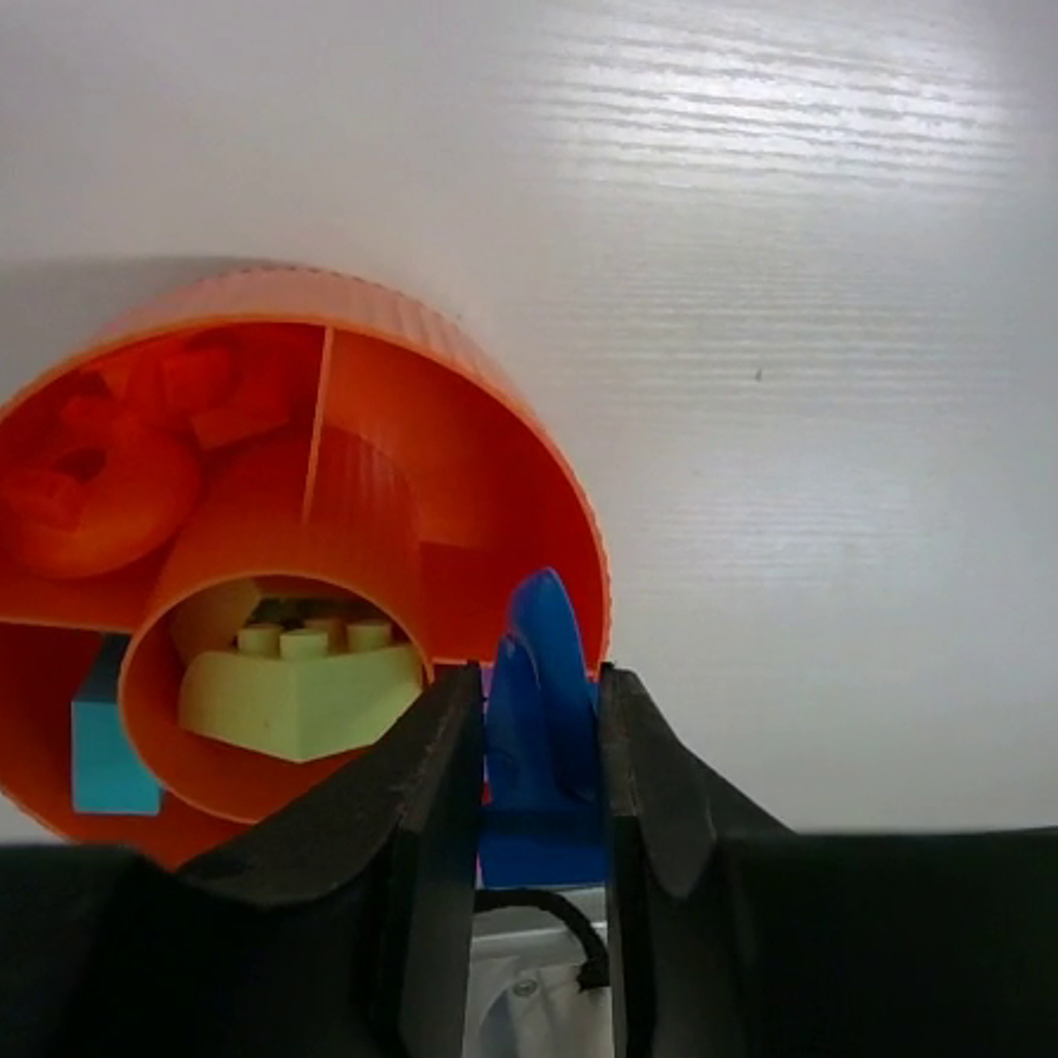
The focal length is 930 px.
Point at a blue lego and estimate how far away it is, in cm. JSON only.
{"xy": [539, 836], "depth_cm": 13.4}
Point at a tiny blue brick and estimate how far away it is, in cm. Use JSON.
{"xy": [112, 784], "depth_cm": 21.5}
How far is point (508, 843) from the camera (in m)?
0.13
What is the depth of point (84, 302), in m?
0.25
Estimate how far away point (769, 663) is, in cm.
35.5
